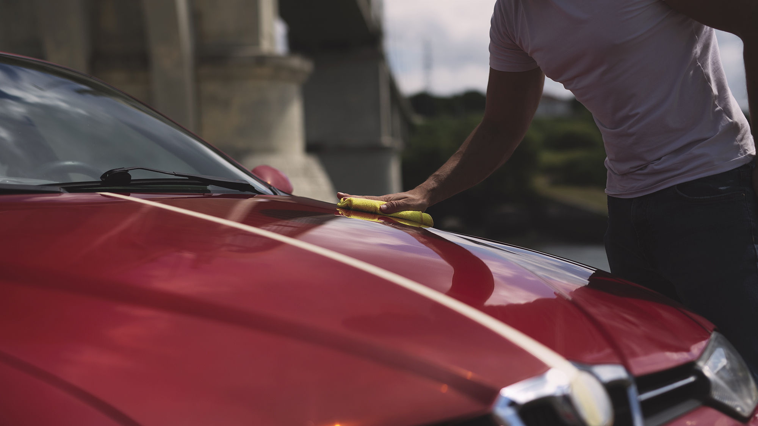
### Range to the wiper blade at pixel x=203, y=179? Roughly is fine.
8 ft.

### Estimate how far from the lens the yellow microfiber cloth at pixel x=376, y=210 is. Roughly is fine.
8 ft.

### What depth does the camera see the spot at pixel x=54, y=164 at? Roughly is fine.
7 ft.

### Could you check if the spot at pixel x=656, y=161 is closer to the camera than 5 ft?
No.

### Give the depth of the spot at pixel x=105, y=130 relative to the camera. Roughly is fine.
8 ft.

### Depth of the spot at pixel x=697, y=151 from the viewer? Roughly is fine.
7 ft.

